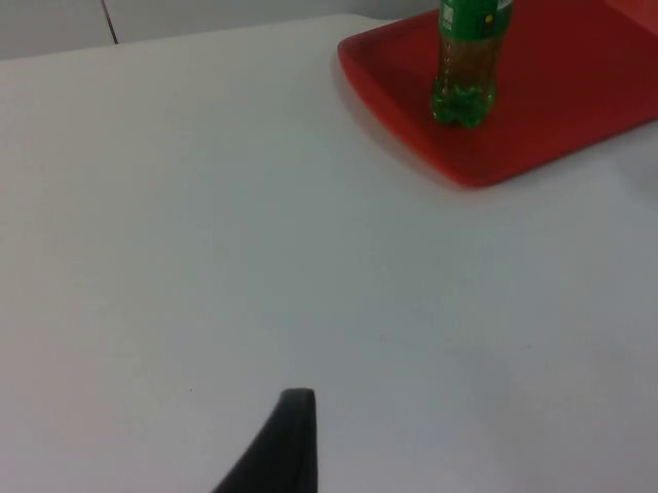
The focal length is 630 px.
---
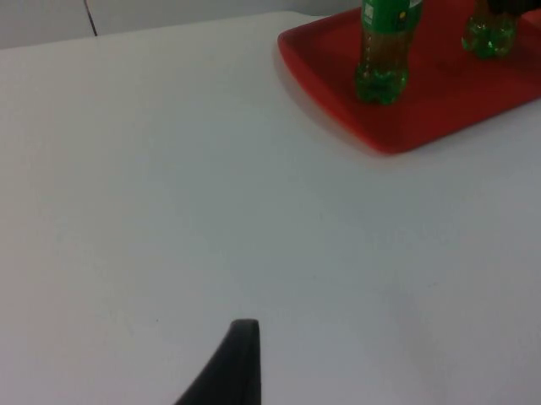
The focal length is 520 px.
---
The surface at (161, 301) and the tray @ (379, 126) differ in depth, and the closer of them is the surface at (161, 301).
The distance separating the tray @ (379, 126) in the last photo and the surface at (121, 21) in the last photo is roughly 0.389 metres.
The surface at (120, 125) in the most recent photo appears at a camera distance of 0.605 metres.
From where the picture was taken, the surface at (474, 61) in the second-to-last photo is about 0.554 metres away.
